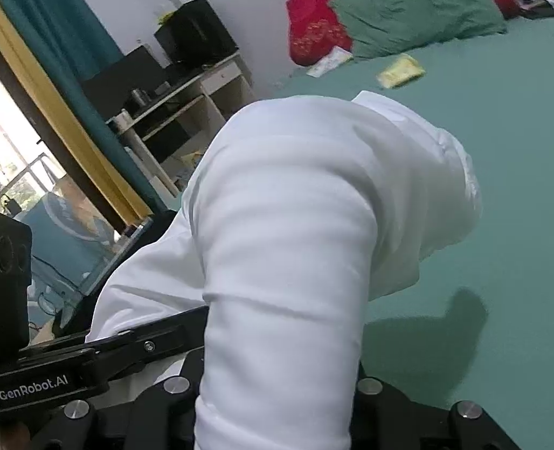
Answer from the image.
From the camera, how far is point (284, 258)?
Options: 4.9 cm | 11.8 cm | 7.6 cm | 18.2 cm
7.6 cm
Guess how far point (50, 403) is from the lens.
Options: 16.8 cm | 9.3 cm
9.3 cm
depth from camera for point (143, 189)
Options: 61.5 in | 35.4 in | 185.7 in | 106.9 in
61.5 in
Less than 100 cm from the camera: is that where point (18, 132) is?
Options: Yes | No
No
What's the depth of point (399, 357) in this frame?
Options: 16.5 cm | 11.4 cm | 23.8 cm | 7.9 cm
23.8 cm
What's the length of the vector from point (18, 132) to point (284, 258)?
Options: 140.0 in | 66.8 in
140.0 in
